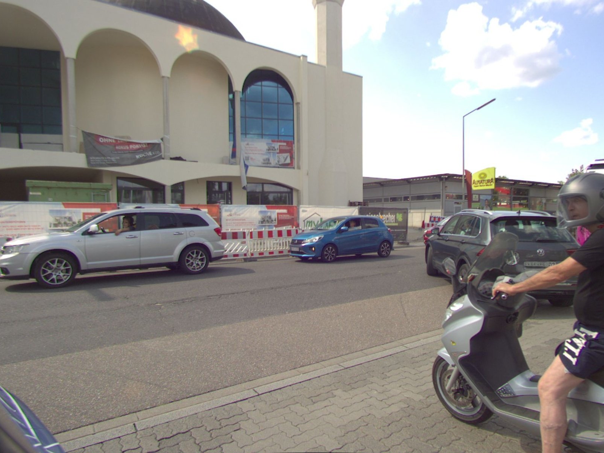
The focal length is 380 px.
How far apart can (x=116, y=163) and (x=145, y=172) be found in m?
1.42

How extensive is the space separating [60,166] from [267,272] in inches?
537

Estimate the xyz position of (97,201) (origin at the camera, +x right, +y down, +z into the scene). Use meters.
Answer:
(-7.52, -0.90, 14.21)

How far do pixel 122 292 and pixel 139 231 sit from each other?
1.86m

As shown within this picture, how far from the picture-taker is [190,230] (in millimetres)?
9664

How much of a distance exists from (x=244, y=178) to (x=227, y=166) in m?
1.18

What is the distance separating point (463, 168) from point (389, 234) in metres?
15.6

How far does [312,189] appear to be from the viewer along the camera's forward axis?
2617cm

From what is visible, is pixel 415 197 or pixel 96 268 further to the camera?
pixel 415 197

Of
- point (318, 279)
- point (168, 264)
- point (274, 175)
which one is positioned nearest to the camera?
point (318, 279)

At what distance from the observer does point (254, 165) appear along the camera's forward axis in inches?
981

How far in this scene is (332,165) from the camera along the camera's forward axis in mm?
26370

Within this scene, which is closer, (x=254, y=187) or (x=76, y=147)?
(x=76, y=147)

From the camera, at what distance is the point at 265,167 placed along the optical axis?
82.3ft

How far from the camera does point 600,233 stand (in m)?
1.95

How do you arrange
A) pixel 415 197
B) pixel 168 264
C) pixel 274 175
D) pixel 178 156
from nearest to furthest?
1. pixel 168 264
2. pixel 178 156
3. pixel 274 175
4. pixel 415 197

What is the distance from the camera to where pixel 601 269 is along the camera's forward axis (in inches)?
71.2

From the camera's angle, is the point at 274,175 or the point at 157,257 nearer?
the point at 157,257

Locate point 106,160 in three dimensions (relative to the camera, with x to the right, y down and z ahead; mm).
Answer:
(-9617, -3176, 19042)

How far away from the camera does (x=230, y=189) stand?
1143 inches

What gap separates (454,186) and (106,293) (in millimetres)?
32062

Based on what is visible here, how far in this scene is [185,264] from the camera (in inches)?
376

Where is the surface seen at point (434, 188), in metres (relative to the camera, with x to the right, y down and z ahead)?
(12.07, -3.34, 33.77)
